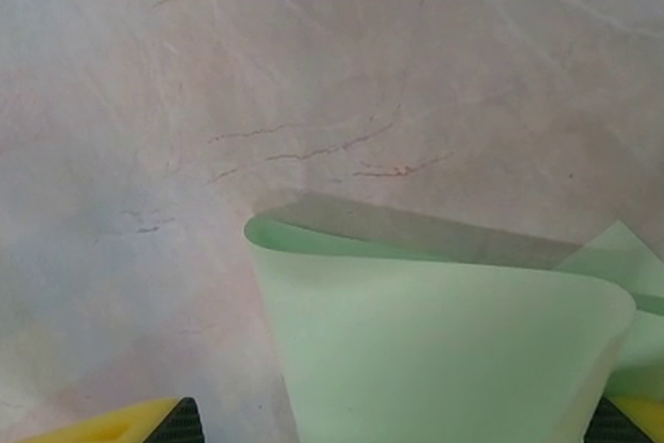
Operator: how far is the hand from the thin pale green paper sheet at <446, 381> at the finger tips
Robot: 1.5 cm.
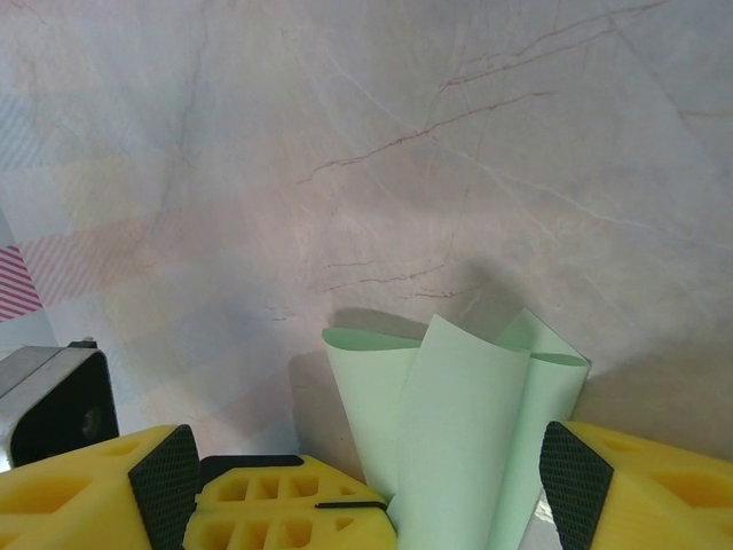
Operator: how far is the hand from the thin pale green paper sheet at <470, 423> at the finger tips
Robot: 2.4 cm.
